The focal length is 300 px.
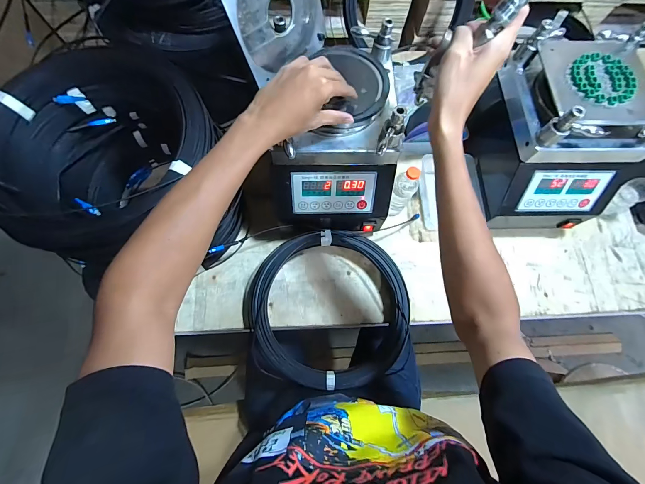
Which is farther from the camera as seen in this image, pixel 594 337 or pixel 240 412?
pixel 594 337

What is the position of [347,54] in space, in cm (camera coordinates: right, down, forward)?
(4.1, -31.3, 50.2)

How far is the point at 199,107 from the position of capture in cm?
43.9

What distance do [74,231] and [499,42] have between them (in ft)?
1.866

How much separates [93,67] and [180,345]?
3.556 feet

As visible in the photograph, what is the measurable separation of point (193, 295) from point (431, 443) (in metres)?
0.507

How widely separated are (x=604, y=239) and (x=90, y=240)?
101.7 centimetres

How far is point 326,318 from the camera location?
625 mm

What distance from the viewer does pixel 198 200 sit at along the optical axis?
0.324 metres

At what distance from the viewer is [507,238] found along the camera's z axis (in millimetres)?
694

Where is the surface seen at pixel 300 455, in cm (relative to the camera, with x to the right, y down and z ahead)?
(-2.2, 21.1, 29.8)

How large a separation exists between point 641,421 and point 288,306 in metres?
0.884

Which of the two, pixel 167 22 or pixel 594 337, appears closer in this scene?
pixel 167 22

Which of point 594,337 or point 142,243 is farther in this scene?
point 594,337

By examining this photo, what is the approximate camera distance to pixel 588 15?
2.854 ft

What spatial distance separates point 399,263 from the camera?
2.178 feet

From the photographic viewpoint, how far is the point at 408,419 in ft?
1.386

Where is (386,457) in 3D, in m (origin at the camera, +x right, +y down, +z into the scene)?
(0.067, 0.225, 0.315)

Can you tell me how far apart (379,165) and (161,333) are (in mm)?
409

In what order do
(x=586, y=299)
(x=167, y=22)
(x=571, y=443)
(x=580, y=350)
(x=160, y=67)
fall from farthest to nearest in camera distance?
(x=580, y=350) → (x=586, y=299) → (x=167, y=22) → (x=160, y=67) → (x=571, y=443)

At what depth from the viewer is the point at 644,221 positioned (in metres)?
0.691

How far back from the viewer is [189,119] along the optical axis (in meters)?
0.425

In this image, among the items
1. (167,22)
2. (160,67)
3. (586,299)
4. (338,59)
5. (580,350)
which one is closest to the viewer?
(160,67)
